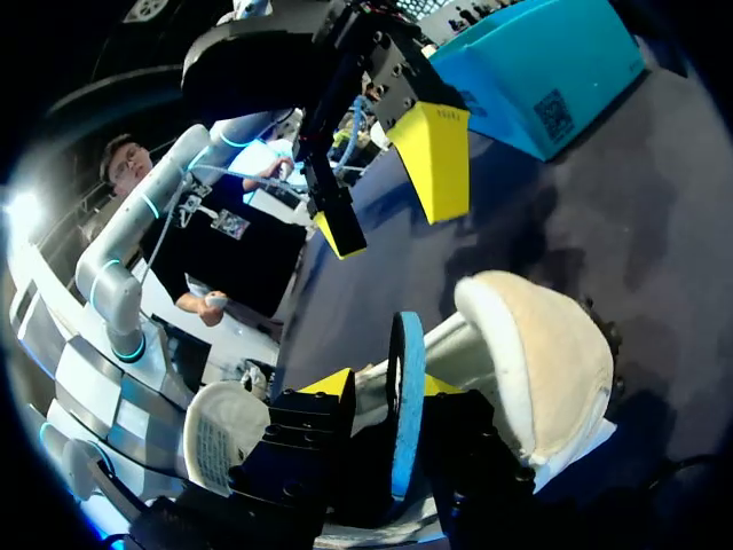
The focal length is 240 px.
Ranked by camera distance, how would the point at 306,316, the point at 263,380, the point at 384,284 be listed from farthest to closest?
the point at 263,380 → the point at 306,316 → the point at 384,284

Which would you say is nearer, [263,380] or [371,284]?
[371,284]

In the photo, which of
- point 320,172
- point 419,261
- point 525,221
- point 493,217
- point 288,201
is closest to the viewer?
point 320,172

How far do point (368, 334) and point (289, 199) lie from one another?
4919 millimetres

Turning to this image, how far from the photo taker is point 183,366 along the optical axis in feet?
5.68

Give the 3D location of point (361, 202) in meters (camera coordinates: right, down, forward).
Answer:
(-0.056, -0.208, 0.607)

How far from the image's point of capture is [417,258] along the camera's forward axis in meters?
0.29

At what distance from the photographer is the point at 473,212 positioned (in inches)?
9.84

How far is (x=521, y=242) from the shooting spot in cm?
18.2

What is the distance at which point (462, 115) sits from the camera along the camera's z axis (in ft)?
0.21

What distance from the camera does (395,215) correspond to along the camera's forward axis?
401mm

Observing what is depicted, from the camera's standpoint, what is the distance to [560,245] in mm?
149

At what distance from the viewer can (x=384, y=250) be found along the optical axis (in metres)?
0.37

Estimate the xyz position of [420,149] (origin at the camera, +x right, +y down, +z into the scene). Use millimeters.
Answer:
(12, -41, 66)

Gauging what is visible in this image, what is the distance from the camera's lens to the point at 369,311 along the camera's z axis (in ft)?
1.05

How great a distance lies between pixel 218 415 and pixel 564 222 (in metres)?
0.26

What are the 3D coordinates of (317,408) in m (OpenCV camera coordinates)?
(-0.022, 0.043, 0.072)

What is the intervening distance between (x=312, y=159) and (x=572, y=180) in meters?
0.22

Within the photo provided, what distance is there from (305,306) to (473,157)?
46.7 cm

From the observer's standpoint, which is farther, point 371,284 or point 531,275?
point 371,284

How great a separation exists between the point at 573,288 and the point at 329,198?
0.588ft

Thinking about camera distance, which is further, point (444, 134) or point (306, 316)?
point (306, 316)

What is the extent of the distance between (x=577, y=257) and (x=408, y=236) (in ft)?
0.76
